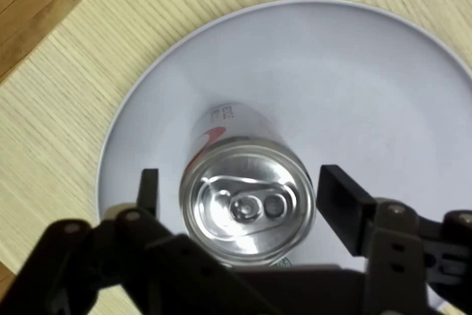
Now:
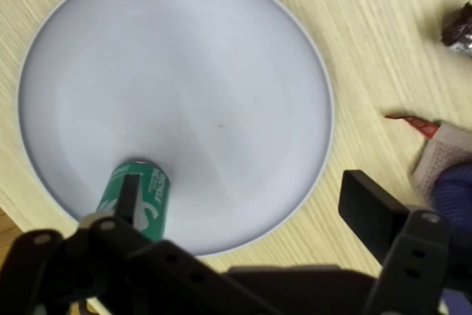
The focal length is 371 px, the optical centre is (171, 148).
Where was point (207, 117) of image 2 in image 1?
hidden
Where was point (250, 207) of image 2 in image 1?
hidden
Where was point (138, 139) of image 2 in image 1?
hidden
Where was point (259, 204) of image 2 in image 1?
hidden
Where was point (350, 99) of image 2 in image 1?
out of view
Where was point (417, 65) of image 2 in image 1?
out of view
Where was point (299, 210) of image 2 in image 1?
hidden
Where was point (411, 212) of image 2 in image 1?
on the gripper
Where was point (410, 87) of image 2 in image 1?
out of view
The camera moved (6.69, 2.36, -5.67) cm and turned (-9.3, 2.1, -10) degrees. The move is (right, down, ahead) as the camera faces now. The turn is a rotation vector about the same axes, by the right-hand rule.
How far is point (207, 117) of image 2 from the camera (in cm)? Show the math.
Match in image 1: hidden, so can't triangulate
Depth ~ 31.3 cm
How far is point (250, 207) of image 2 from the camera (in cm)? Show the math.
Match in image 1: hidden, so can't triangulate
Depth ~ 34.5 cm
